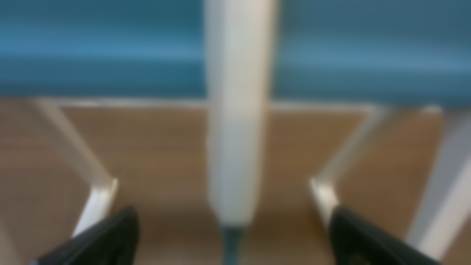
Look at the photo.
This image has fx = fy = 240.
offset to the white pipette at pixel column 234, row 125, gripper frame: 0.001 metres to the left, 0.033 metres up, 0.019 metres forward
